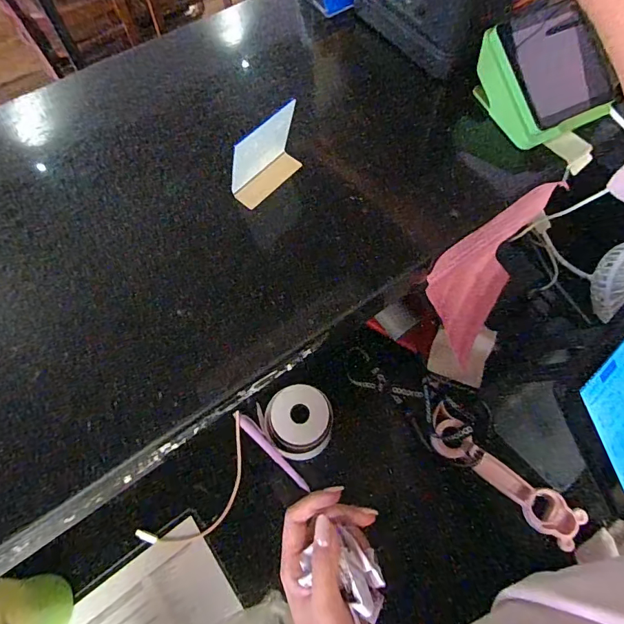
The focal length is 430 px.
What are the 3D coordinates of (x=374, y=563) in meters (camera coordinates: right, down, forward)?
(0.045, 0.179, 0.307)

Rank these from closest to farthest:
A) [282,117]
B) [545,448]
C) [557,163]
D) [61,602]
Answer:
[282,117] < [557,163] < [61,602] < [545,448]

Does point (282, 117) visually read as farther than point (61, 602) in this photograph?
No

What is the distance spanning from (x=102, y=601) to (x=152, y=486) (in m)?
0.125

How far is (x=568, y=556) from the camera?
0.485 metres

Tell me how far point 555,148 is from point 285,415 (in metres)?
0.374

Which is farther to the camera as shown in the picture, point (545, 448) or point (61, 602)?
point (545, 448)

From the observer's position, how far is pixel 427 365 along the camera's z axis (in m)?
0.566

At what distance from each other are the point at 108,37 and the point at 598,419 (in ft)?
6.356

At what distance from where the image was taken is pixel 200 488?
532 millimetres

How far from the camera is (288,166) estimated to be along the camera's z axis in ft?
1.150

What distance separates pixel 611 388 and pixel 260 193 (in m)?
0.334

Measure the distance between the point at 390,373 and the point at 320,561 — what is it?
308mm

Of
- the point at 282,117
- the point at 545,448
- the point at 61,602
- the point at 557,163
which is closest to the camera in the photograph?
the point at 282,117

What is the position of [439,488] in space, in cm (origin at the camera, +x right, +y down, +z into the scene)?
(16.3, 22.4, 54.5)

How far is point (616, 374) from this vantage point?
0.352 metres

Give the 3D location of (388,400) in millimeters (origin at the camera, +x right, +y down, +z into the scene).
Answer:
(104, 119, 575)

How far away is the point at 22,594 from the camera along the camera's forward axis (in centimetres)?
40.7

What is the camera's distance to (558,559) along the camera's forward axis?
485 mm

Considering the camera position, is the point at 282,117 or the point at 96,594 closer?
the point at 282,117

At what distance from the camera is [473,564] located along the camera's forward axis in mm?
513

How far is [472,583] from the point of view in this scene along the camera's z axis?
506 millimetres

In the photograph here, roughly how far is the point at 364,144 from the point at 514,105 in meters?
0.210
